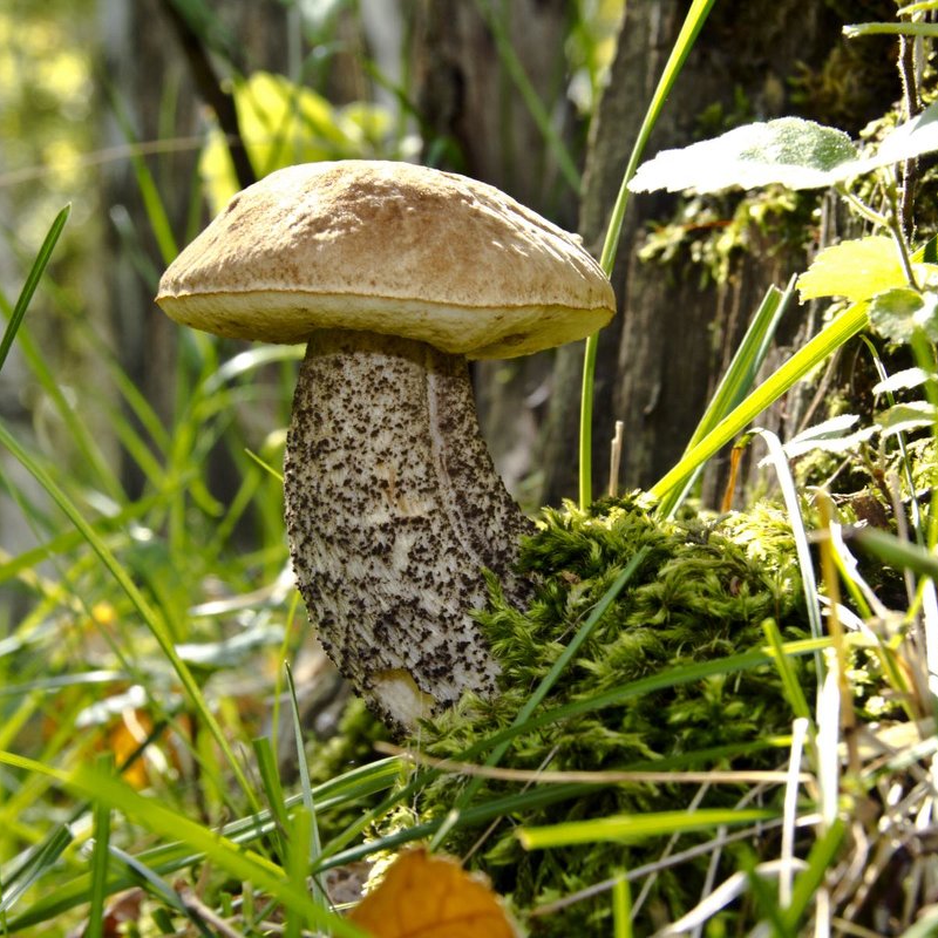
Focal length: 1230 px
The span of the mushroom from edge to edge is 10.5 centimetres.
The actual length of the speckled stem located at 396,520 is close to 9.5 centimetres.
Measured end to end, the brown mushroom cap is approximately 9.3 centimetres.
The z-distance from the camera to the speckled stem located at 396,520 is 30.2 centimetres.
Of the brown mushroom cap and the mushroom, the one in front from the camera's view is the brown mushroom cap.
